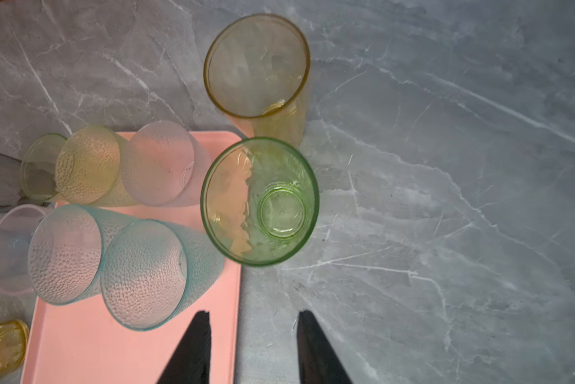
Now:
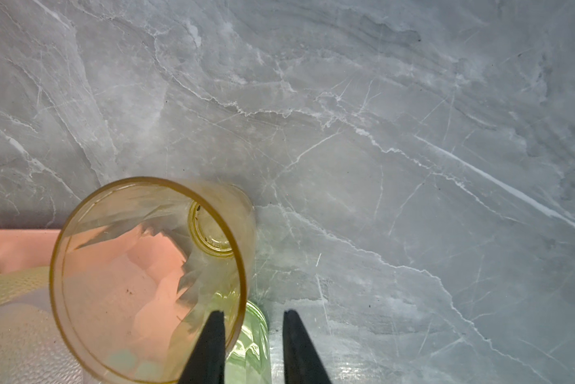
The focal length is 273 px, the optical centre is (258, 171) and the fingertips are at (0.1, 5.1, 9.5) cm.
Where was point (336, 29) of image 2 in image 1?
[365, 8]
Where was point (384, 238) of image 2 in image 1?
[402, 144]
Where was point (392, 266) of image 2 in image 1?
[409, 164]
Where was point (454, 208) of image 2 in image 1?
[457, 121]
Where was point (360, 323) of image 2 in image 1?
[383, 209]
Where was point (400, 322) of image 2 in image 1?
[417, 209]
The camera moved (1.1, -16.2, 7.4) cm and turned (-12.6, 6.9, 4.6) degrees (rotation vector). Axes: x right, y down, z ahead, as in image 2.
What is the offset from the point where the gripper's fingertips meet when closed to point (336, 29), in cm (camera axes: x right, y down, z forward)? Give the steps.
Match in image 1: (365, 8)
Lens distortion: small, but non-square pixels can throw off triangulation
Estimated depth ≈ 23.6 cm
Right of the camera ≈ 6.7 cm
Down from the camera ≈ -11.4 cm
Offset = (right, down, depth) − fingertips = (6.7, -11.4, 23.6) − (0.1, 5.1, 9.5) = (6.6, -16.5, 14.1) cm
Would closing now pinch that exact spot? no
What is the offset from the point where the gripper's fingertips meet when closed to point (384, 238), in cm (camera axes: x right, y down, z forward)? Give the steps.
Match in image 1: (402, 144)
Lens distortion: small
Corrected for the turn = (402, 144) rotated by (12.6, -6.9, -4.6) degrees = (363, 74)
Parallax in y = 74 − 238 = -164 px
Pixels from centre = 74 − 171 = -97 px
Depth = (focal length × move down − pixels from centre × move ahead) ÷ parallax = (273 × (-16.2) − (-97) × 7.4) ÷ (-164) = (-4422.6 − (-717.8)) ÷ (-164) = -3704.8 ÷ (-164) = 22.6 cm
Right of the camera ≈ 10.5 cm
Down from the camera ≈ 5.2 cm
Offset = (right, down, depth) − fingertips = (10.5, 5.2, 22.6) − (0.1, 5.1, 9.5) = (10.4, 0.1, 13.1) cm
Would closing now pinch that exact spot? no
